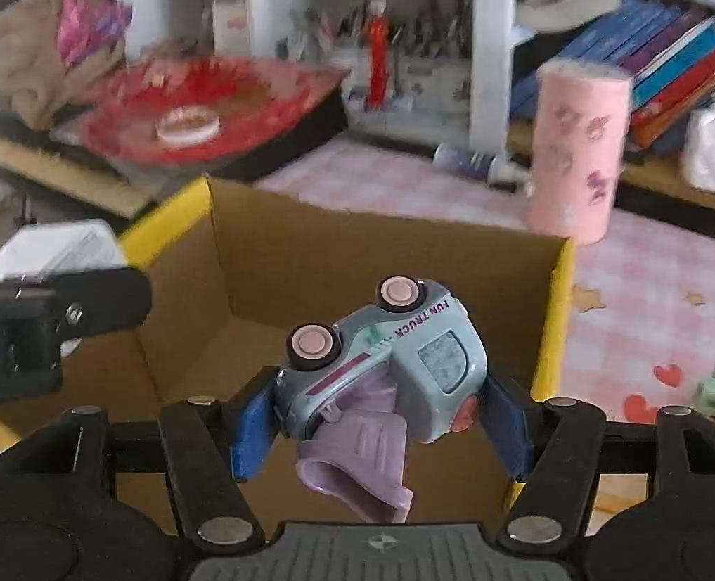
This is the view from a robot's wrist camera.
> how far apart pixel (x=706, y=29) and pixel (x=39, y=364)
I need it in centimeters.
64.8 centimeters
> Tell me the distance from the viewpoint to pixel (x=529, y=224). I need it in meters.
0.499 meters
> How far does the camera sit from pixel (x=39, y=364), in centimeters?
8.9 centimeters
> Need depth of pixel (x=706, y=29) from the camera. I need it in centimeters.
43.9 centimeters
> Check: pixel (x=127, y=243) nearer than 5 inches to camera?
no
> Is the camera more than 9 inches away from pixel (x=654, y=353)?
yes
